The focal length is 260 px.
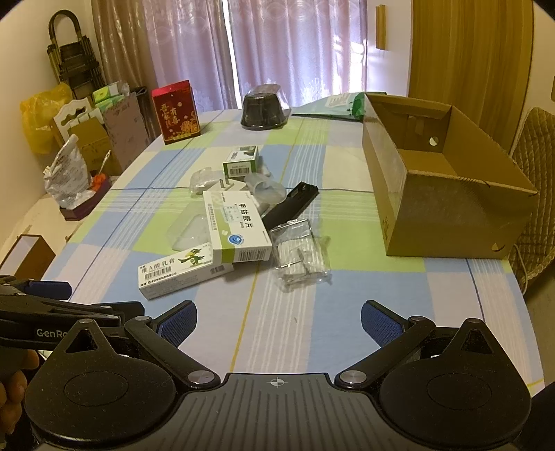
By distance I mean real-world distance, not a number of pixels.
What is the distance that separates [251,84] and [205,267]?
4.994 ft

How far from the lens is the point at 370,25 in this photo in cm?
93.1

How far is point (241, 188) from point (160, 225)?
6.00 inches

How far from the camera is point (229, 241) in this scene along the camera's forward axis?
0.295 metres

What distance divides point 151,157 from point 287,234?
47.8 cm

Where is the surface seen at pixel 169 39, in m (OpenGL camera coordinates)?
(-0.696, 1.285, -1.178)

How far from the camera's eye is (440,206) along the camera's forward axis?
0.251 m

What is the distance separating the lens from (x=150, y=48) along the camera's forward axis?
120.9 centimetres

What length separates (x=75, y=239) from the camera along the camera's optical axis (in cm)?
40.4

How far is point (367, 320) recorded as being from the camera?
0.116m

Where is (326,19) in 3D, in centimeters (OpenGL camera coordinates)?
(27.3, 124.8, -105.2)

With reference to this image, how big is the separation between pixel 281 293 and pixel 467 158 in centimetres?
44.4

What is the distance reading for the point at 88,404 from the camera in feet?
0.121

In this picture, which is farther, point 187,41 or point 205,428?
point 187,41

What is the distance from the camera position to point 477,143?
346 mm

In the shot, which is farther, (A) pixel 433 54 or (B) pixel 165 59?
(B) pixel 165 59

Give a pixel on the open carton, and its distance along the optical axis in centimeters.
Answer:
(447, 194), 23.8 centimeters

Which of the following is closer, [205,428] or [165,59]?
[205,428]
